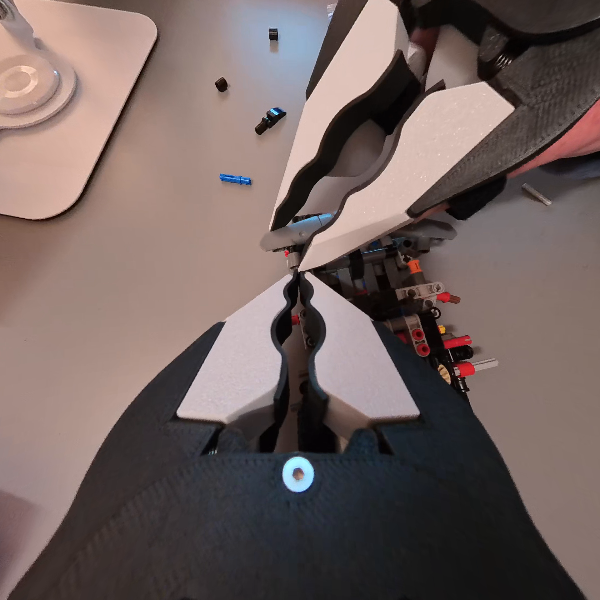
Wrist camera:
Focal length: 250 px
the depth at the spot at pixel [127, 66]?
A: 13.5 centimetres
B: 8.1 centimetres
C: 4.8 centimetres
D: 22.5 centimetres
D

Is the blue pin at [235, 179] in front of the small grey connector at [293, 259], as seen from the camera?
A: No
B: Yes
A

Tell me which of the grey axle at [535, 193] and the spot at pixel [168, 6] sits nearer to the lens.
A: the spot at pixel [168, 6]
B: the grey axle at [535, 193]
B

